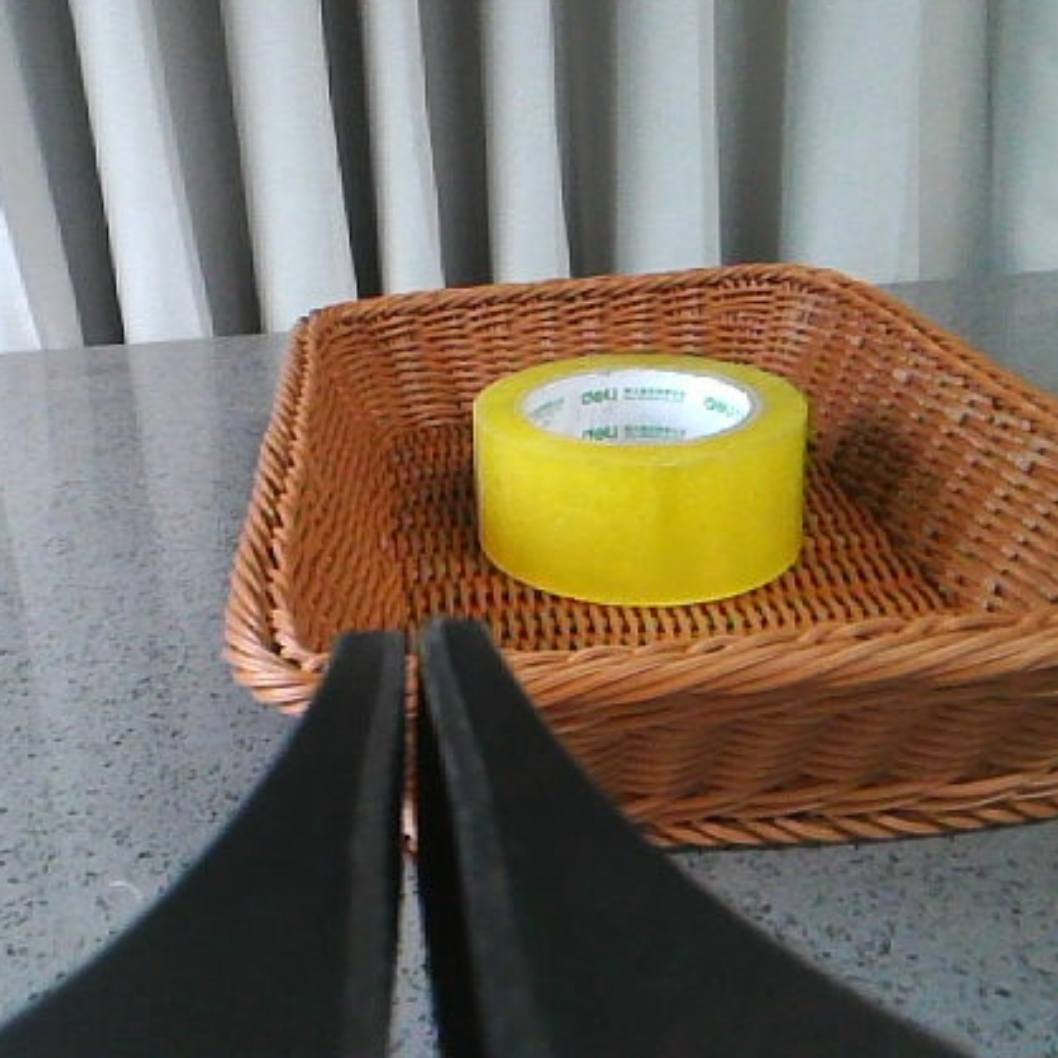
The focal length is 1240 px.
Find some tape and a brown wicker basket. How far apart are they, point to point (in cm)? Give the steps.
Tape: pixel (639, 474), depth: about 37.6 cm
Brown wicker basket: pixel (1016, 588), depth: about 36.2 cm
Gap in the image plane: about 11.1 cm
Depth gap = 37.6 - 36.2 = 1.4 cm
Total distance = sqrt(gap in the image plane^2 + depth gap^2) = sqrt(11.1^2 + 1.4^2) = 11.2 cm
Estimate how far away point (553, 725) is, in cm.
26.4
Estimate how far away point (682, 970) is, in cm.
6.3
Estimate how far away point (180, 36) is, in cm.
74.8
